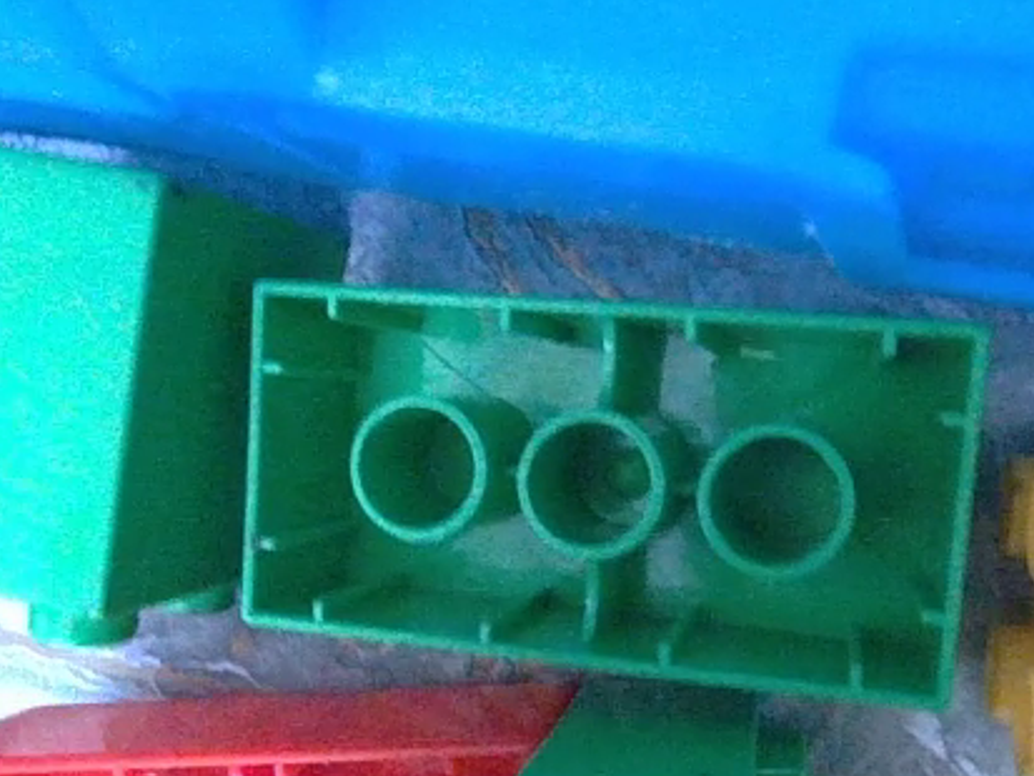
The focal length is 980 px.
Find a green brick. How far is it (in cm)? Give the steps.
Location: (56, 309)
Edges: (27, 600), (103, 168)
Size in pixels = sqrt((103 - 27)^2 + (600 - 168)^2) = 439 px
Actual size: about 3.8 cm
Distance = focal length * actual size / size in pixels = 980 * 3.8 / 439 = 8.5 cm
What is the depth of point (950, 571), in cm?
7.8
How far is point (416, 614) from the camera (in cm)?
9.3
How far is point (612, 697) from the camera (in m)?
0.10
